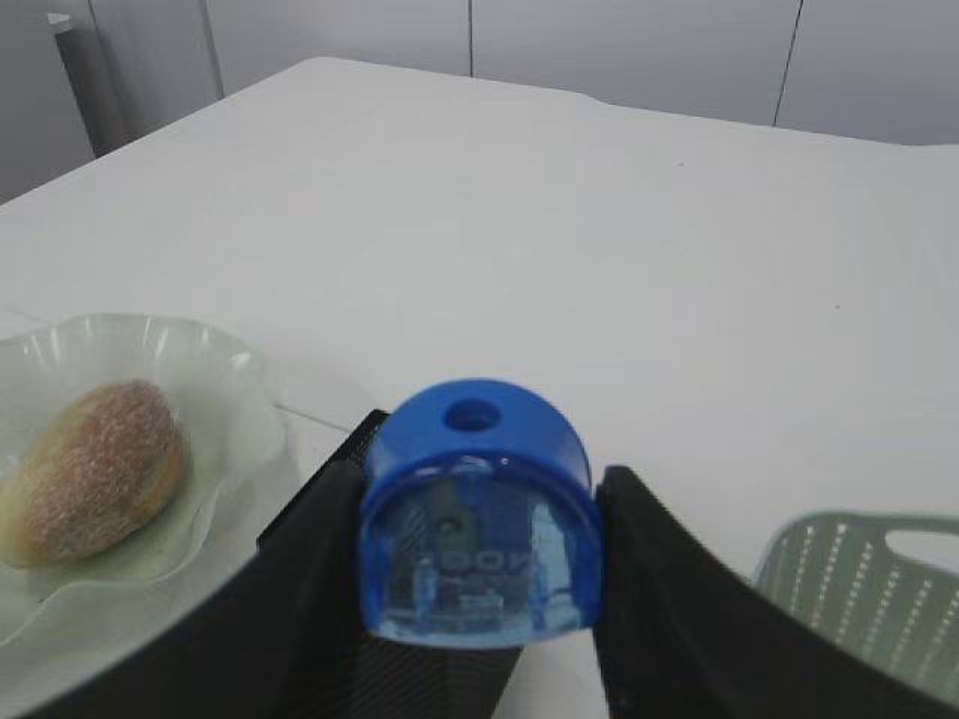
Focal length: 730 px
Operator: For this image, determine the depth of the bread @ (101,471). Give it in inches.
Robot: 13.7 inches
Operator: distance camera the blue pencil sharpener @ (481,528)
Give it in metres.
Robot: 0.099 metres
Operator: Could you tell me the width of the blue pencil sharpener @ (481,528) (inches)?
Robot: 1.3 inches
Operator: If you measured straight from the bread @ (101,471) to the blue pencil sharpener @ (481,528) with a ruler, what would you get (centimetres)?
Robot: 30.9 centimetres
